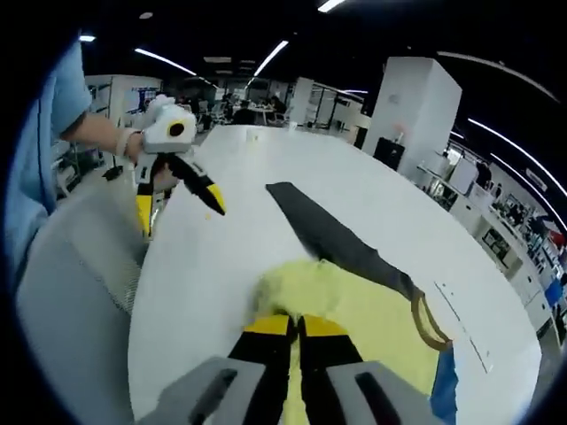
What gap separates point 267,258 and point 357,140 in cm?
359.0

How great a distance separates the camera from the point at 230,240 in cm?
32.1

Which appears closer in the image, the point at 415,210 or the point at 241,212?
the point at 241,212

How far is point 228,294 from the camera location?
23.7 cm

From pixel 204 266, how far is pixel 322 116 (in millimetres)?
6585

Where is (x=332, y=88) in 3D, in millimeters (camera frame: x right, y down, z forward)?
(1316, -4631, 4907)

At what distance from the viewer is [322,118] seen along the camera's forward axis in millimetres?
5526

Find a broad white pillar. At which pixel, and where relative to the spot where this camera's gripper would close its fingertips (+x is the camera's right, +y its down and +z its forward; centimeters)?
(412, 106), offset (169.4, -178.1, 172.4)

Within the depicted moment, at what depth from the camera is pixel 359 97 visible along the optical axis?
4850mm

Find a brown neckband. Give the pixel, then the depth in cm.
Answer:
(425, 323), 23.5 cm

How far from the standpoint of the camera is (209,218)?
1.164 feet

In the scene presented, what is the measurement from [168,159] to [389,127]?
303.1 centimetres

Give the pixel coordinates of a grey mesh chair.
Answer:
(71,301)

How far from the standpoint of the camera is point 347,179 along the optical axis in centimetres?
70.5

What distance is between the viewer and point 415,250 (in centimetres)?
41.1

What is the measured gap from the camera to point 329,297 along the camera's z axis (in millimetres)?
260

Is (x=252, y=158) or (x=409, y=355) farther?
(x=252, y=158)

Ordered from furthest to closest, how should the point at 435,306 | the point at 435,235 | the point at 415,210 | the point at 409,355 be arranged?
the point at 415,210, the point at 435,235, the point at 435,306, the point at 409,355

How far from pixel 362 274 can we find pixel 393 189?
624mm

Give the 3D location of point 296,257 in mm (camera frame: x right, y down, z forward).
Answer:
(5, 53, 322)
